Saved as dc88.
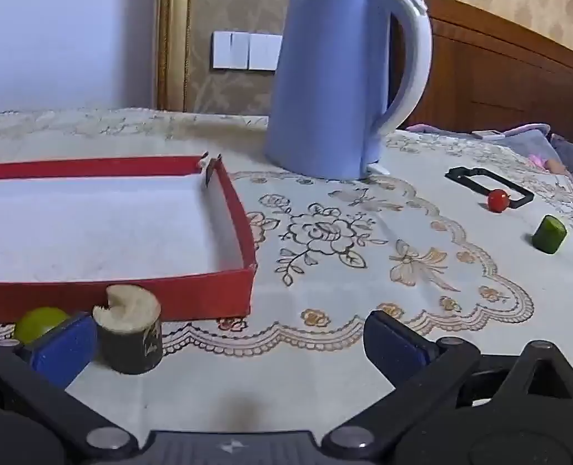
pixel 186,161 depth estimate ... 0.378m
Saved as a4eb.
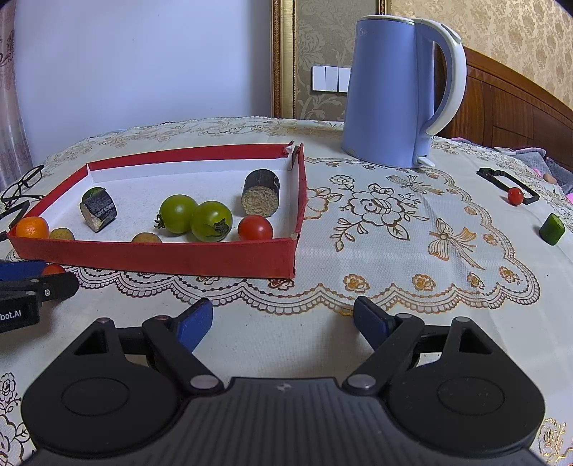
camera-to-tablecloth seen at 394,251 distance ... 0.206m
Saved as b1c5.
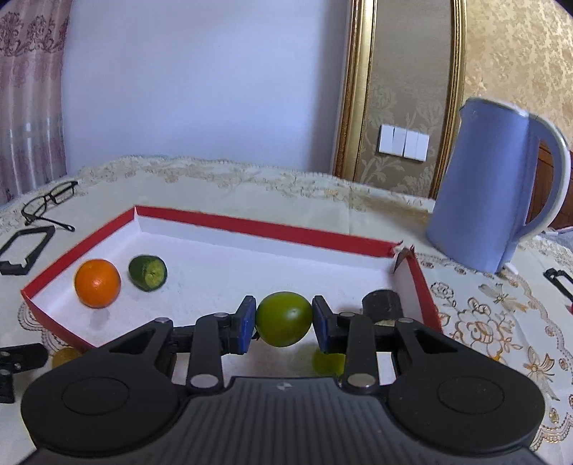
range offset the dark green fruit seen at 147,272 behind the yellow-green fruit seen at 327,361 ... 0.066m
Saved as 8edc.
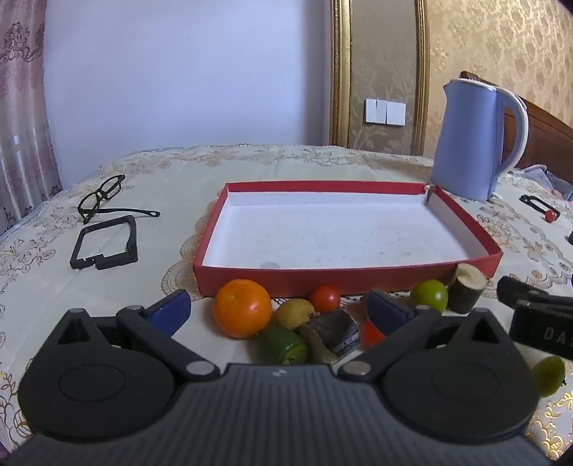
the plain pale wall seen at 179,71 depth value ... 0.814m
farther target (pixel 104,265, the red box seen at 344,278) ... pixel 104,265
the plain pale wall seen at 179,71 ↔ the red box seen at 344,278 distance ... 0.958m
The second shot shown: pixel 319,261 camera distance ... 0.198m
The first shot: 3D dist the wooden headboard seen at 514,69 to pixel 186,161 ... 1.310m
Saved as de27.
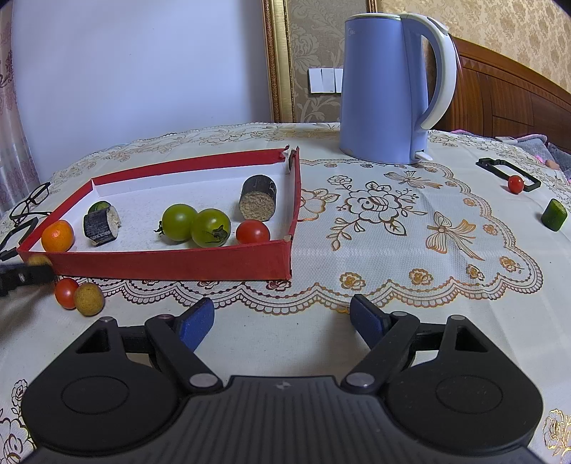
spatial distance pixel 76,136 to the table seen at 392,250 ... 1.250m
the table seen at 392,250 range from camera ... 0.203m
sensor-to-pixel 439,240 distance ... 0.207m
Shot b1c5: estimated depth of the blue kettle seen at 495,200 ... 0.257m
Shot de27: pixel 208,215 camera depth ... 0.208m
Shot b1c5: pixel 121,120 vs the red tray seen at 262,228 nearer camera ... the red tray seen at 262,228
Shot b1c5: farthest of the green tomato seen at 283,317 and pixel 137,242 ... pixel 137,242
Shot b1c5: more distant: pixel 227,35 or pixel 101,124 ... pixel 101,124
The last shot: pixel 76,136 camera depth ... 0.842m
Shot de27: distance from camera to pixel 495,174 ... 0.326m
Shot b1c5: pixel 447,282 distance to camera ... 0.268m
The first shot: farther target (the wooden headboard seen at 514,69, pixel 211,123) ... the wooden headboard seen at 514,69
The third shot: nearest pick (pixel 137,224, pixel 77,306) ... pixel 77,306
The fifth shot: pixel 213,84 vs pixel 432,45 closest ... pixel 432,45
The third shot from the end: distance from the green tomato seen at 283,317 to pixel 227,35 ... 0.958m
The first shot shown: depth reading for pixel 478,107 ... 1.182m
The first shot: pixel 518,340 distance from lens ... 0.252m
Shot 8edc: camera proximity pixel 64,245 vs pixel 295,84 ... pixel 64,245
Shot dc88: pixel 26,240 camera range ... 0.276m
